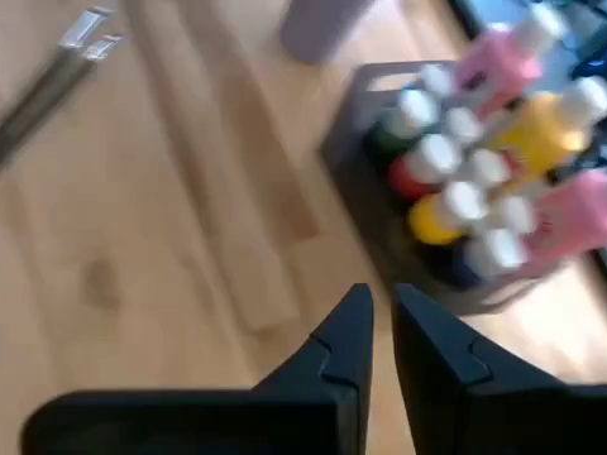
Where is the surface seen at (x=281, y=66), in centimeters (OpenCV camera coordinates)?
(-1.9, -14.5, 37.2)

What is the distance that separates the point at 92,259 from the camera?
254 mm

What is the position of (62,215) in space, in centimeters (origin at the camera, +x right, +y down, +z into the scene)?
(-14.1, -0.7, 25.7)

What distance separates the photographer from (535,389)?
1.51 inches

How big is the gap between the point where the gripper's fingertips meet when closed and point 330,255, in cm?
20.7

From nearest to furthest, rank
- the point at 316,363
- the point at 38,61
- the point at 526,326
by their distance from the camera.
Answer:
1. the point at 316,363
2. the point at 38,61
3. the point at 526,326

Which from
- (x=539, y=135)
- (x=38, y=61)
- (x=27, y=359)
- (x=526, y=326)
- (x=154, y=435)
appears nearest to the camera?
(x=154, y=435)

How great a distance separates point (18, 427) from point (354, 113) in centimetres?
26.1

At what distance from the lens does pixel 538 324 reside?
370mm

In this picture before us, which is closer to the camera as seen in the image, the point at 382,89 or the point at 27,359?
the point at 27,359

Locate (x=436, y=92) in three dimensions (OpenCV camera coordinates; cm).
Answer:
(9.3, -9.4, 27.8)

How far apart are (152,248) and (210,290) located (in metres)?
0.04

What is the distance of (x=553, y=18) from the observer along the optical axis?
0.818 ft

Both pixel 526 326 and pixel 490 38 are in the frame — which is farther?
pixel 526 326

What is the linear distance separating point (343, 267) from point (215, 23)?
238 mm

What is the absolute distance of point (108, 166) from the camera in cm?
27.9

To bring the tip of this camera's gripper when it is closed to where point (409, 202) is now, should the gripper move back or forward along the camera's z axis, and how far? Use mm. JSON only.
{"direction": "forward", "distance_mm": 166}

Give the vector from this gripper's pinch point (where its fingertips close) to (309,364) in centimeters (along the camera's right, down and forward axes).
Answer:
(-2.2, 0.3, -4.4)

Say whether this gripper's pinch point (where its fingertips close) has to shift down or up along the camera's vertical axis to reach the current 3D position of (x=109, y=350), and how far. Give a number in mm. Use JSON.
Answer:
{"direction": "down", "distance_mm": 50}

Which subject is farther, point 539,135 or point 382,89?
point 382,89

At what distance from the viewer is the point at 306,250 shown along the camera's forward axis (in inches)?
12.14

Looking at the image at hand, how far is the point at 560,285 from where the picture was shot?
404mm

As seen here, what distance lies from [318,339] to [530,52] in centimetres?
27.6

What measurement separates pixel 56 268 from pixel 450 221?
0.761 ft

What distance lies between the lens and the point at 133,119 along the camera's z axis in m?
0.30

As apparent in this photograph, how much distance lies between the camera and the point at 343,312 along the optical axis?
84 mm

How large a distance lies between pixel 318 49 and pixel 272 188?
0.481 ft
